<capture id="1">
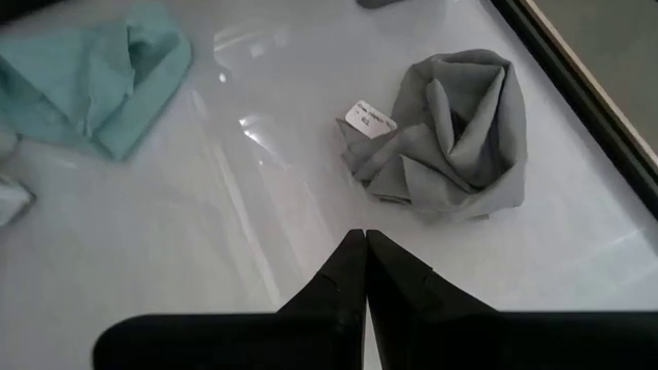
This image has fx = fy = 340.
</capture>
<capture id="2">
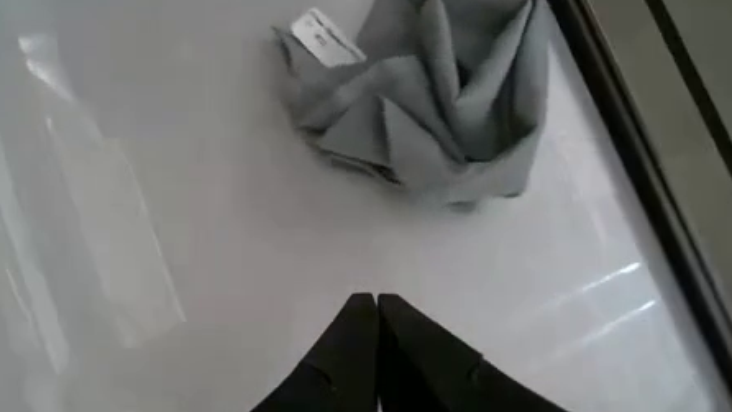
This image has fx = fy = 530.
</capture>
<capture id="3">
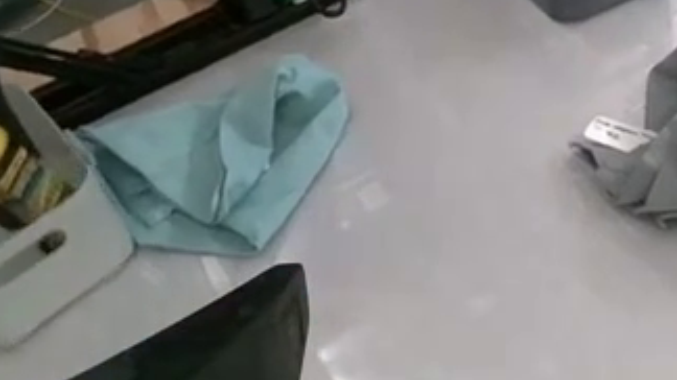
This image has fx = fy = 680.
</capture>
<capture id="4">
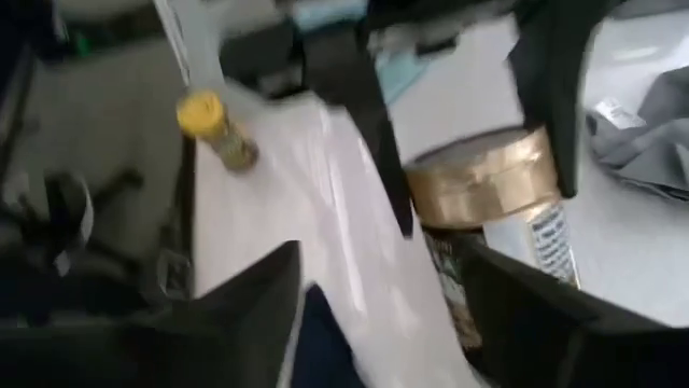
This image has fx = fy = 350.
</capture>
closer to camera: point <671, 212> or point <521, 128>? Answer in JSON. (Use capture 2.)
{"result": "point <521, 128>"}
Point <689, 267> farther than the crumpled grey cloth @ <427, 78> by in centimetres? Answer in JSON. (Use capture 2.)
{"result_cm": 8.6}
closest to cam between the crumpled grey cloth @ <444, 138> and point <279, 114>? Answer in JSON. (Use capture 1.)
{"result": "crumpled grey cloth @ <444, 138>"}
